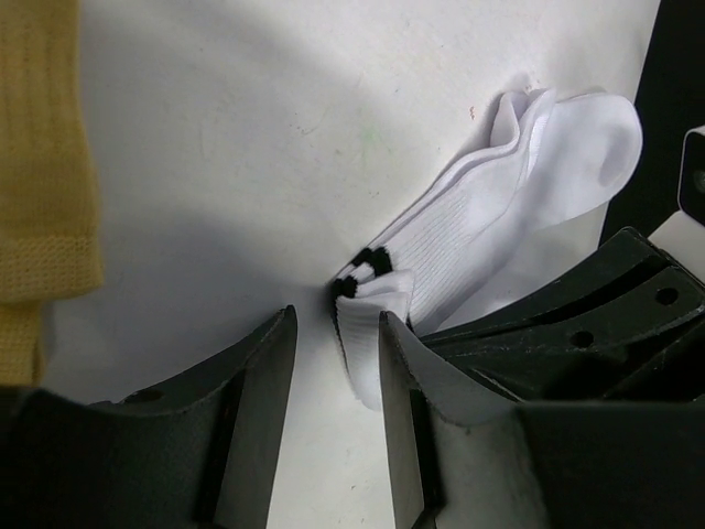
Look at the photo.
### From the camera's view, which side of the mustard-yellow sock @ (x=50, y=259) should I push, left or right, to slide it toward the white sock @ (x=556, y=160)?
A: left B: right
A

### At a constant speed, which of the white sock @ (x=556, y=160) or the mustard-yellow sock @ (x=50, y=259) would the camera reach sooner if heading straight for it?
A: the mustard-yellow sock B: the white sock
A

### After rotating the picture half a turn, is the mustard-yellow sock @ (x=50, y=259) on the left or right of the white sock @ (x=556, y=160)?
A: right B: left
A

